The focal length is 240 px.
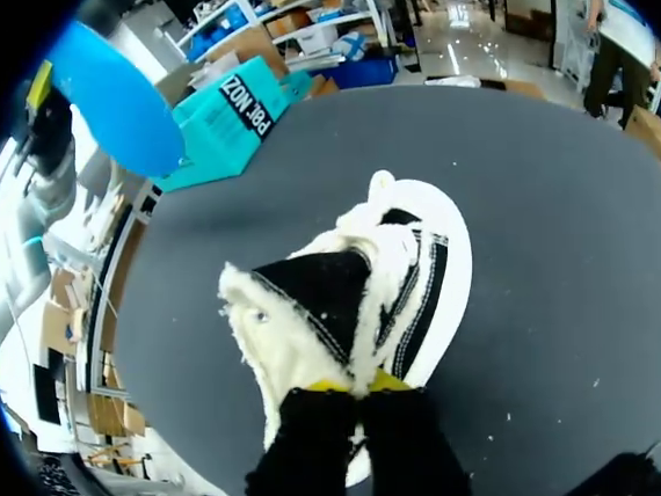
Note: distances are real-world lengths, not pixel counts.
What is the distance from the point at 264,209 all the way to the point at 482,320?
0.959 feet

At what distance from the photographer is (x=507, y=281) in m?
0.170

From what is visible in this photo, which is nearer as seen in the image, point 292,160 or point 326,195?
point 326,195

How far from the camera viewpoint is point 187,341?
11.22 inches

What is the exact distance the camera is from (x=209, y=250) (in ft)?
1.124

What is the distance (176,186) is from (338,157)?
428 millimetres

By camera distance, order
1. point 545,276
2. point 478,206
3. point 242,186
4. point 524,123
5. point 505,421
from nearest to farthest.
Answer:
point 505,421, point 545,276, point 478,206, point 524,123, point 242,186

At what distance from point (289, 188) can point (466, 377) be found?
0.303 meters

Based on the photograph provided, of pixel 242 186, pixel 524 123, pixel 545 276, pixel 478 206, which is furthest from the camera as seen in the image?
pixel 242 186

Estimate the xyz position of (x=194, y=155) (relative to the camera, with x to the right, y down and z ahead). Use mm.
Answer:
(-246, -169, 365)

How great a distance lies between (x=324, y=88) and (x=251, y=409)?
6.513 feet

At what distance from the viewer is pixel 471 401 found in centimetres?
13.9

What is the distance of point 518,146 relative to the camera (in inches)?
8.75

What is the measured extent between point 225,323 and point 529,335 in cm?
32.0

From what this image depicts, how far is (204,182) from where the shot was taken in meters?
0.457

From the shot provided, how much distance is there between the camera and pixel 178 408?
0.244 m

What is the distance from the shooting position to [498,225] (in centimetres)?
19.4

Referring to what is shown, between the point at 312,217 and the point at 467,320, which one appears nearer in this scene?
the point at 467,320

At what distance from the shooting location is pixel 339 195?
0.285 meters

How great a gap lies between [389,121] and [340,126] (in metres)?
0.078

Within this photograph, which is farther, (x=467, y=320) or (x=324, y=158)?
(x=324, y=158)

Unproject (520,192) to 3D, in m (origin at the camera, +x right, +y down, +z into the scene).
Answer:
(0.199, -0.065, 0.198)

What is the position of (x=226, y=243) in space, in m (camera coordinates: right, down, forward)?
(-0.150, -0.008, 0.329)
